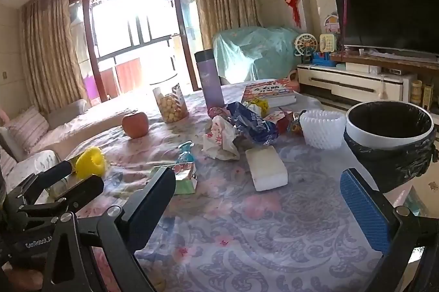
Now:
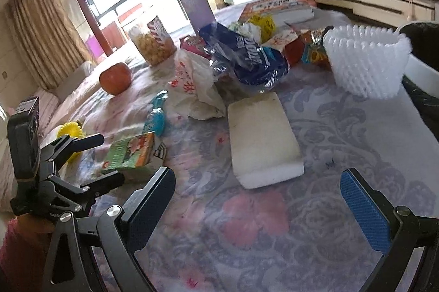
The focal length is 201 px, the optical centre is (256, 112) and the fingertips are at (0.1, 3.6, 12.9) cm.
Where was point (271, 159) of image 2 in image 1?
[272, 174]
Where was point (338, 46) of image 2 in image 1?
[308, 123]
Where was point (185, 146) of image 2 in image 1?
[212, 174]
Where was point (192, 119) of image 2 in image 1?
[217, 159]
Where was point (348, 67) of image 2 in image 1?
[312, 134]
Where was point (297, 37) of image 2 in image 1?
[284, 116]
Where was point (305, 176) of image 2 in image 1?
[288, 185]
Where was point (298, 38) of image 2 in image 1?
[285, 117]
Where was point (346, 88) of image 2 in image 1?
[311, 145]
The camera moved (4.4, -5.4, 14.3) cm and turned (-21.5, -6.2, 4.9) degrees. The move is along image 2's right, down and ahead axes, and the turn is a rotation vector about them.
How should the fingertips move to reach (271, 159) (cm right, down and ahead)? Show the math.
In image 1: (272, 174)
Lens distortion: small
With the camera's turn undone = (272, 174) rotated by (21.5, 6.2, -4.9) degrees = (295, 95)
Shift in y = 95 − 159 = -64 px
Pixels from centre = 95 − 112 = -17 px
Depth = (focal length × move down − pixels from centre × move ahead) ÷ shift = (201 × (-5.4) − (-17) × 14.3) ÷ (-64) = (-1085.4 − (-243.1)) ÷ (-64) = -842.3 ÷ (-64) = 13.2 cm
Right of the camera = (x − centre x) × depth ÷ focal length = (271 − 256) × 13.2 ÷ 201 = 1.0 cm
Down from the camera = (y − centre y) × depth ÷ focal length = (159 − 112) × 13.2 ÷ 201 = 3.1 cm
Offset = (right, down, depth) − fingertips = (1.0, 3.1, 13.2) − (0.1, 3.6, 12.9) = (0.9, -0.5, 0.3) cm
Would the fingertips close on that exact spot? yes
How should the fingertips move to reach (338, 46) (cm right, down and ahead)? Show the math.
In image 1: (308, 123)
Lens distortion: too large to triangulate
Depth ≈ 16.0 cm
Right of the camera ≈ 7.2 cm
Down from the camera ≈ -5.8 cm
Offset = (right, down, depth) − fingertips = (7.2, -5.8, 16.0) − (0.1, 3.6, 12.9) = (7.1, -9.4, 3.1) cm
Would the fingertips close on that exact spot? no
